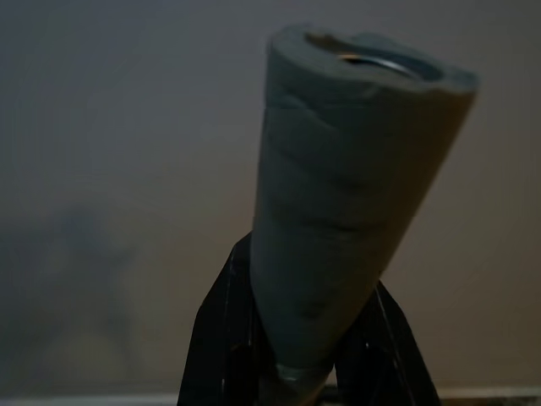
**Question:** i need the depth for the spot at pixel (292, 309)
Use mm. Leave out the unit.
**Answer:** 63

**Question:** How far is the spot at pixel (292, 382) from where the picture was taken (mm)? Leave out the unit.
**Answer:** 77

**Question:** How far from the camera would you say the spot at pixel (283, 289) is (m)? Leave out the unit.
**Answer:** 0.062

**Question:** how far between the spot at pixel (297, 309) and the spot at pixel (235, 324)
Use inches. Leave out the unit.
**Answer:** 0.5

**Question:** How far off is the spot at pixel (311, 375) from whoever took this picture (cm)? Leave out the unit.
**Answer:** 7.7

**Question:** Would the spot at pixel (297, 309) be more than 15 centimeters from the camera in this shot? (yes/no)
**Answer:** no

